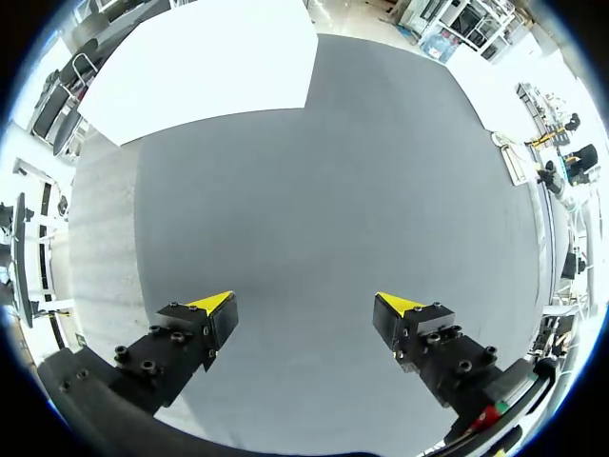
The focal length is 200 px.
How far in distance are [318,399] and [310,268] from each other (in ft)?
0.734

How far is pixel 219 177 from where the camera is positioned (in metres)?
0.270

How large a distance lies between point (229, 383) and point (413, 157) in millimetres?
493

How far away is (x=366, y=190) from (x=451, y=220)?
19.0 cm

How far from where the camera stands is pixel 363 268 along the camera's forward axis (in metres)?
0.275

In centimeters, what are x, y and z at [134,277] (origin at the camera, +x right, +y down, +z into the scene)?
(-27.1, 8.1, 22.9)

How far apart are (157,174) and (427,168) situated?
0.479 m

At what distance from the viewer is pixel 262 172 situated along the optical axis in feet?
0.913

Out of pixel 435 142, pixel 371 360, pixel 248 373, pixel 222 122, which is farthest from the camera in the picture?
pixel 435 142

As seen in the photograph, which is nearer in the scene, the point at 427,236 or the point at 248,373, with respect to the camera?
the point at 248,373

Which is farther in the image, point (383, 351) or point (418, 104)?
point (418, 104)

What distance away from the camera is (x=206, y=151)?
0.273 m

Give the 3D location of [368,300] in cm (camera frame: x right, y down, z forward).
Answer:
(9.3, 10.7, 26.8)

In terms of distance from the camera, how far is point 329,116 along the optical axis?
30.8cm

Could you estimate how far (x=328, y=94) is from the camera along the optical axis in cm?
31.7

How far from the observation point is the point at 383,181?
300 mm

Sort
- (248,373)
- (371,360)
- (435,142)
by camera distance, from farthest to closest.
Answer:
(435,142) → (371,360) → (248,373)

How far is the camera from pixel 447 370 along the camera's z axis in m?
0.040

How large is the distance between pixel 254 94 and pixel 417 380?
57.0 centimetres

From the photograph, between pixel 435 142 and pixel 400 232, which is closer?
pixel 400 232

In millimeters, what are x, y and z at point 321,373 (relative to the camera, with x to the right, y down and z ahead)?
(25, 220, 243)

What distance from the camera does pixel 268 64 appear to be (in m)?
0.192

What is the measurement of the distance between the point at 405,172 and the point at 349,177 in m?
0.110
